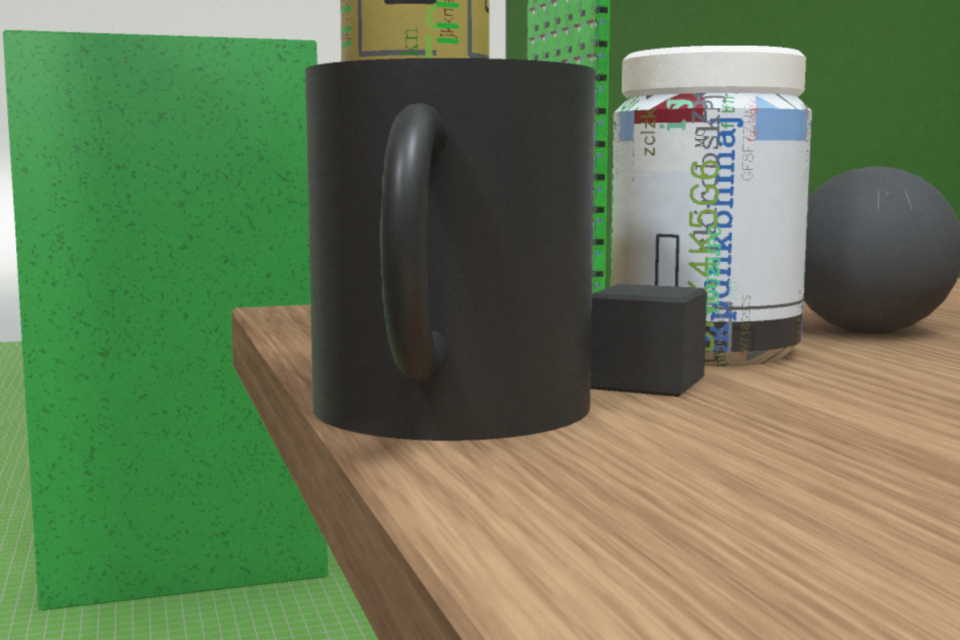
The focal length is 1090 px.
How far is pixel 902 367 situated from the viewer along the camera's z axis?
368 millimetres

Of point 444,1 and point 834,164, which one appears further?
point 834,164

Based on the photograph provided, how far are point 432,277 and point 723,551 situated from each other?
10.4cm

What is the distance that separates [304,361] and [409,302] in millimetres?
155

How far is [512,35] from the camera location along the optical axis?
17.215 ft

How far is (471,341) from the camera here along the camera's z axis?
0.881 ft

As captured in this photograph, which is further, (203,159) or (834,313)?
(203,159)

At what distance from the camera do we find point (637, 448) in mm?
265

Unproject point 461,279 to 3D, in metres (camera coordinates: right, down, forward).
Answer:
(-0.005, -0.010, 0.266)

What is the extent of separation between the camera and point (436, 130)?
0.24m

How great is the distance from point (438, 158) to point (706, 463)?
96 millimetres

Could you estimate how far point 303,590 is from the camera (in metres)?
1.91

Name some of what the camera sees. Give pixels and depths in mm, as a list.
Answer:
- jar (716,189): 355 mm
- mug (477,245): 265 mm

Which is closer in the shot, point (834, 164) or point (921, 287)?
point (921, 287)

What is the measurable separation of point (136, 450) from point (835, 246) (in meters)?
1.60

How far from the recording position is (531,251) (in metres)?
0.27

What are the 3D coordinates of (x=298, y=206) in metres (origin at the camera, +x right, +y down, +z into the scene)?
(-0.310, -0.194, 1.855)

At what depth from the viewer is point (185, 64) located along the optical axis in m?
1.77
